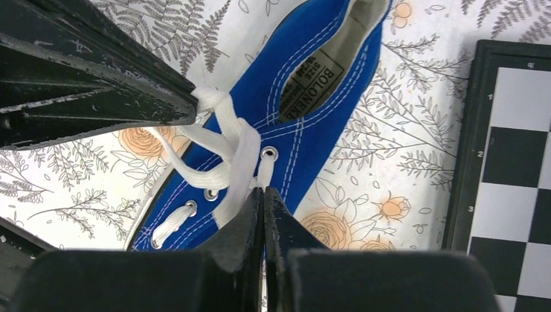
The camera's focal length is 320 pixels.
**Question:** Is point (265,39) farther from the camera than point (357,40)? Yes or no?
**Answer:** Yes

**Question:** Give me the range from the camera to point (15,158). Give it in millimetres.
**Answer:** 229 mm

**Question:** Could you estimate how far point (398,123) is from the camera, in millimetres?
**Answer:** 222 mm

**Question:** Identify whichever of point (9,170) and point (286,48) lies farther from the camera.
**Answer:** Point (9,170)

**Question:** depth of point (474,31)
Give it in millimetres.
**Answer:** 215 mm

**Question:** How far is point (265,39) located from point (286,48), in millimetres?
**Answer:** 58 mm

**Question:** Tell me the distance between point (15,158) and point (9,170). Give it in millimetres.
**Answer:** 10 mm

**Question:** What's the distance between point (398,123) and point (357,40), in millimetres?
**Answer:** 92 mm

